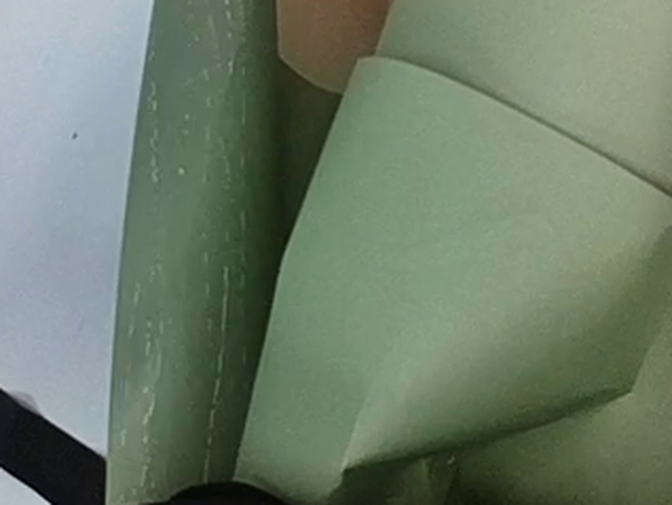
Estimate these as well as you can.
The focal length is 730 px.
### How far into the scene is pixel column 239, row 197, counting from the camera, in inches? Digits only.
5.4

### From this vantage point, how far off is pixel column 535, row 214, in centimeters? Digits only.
8.8

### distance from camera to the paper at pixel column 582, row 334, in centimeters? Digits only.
8.7

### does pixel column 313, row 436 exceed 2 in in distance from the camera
Yes

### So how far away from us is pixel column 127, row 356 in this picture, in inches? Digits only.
5.1

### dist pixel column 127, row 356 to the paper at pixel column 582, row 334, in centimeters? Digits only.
8.1

